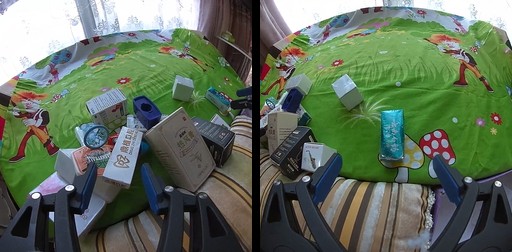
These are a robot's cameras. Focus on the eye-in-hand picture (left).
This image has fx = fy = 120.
1. i need the depth for the black box at (215, 140)
A) 12 centimeters
B) 23 centimeters
A
2. How far into the scene is the tall beige box at (180, 149), counting from the camera?
A) 8 centimeters
B) 12 centimeters
B
3. The dark blue holder at (147, 111) and the white printed box at (107, 107): distance?
A) 7 centimeters
B) 12 centimeters
A
4. Between pixel (41, 152) and the green cartoon cloth at (140, 64), which is nearer the lens?
A) the green cartoon cloth at (140, 64)
B) pixel (41, 152)
B
5. Given the dark blue holder at (147, 111) and the white dental box at (123, 157), return the one farther from the camera.
A) the white dental box
B) the dark blue holder
B
